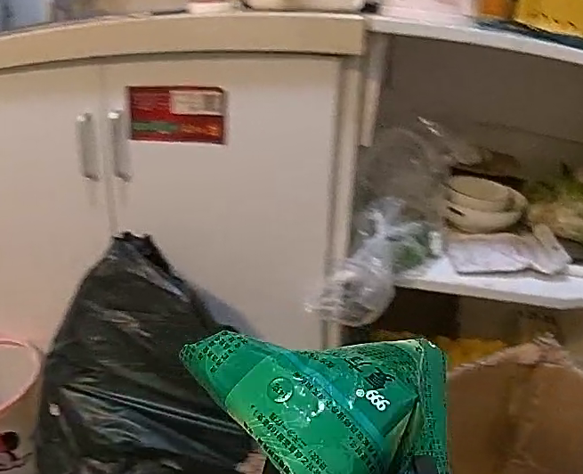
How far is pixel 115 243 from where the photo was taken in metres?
0.755

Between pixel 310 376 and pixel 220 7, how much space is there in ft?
2.282

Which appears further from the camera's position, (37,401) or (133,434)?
(37,401)

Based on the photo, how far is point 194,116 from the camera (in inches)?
28.30

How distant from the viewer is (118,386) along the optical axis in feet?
2.448

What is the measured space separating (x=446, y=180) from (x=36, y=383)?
0.772m

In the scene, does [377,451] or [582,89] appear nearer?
[377,451]

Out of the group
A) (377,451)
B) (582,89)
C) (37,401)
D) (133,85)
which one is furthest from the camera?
(582,89)

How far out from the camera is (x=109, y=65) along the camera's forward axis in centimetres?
71.0

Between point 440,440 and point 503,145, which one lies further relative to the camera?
point 503,145

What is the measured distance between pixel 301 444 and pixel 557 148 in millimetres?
1067

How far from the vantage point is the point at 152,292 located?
731mm

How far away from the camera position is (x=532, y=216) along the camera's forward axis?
889 millimetres

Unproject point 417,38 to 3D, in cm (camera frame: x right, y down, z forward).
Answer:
(22.9, -38.5, 98.5)

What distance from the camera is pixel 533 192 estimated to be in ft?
3.037

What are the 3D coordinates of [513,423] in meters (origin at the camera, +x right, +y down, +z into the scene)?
(0.164, 0.135, 0.365)

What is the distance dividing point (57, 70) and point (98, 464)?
0.575 m

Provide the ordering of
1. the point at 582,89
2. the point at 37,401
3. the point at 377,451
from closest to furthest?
the point at 377,451 < the point at 37,401 < the point at 582,89

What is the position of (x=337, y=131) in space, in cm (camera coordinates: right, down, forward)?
(5.7, -13.6, 69.4)

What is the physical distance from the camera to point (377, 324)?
1.119 m

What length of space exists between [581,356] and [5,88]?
44.21 inches

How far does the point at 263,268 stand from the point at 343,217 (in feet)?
0.456

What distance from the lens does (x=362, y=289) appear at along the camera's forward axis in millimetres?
710
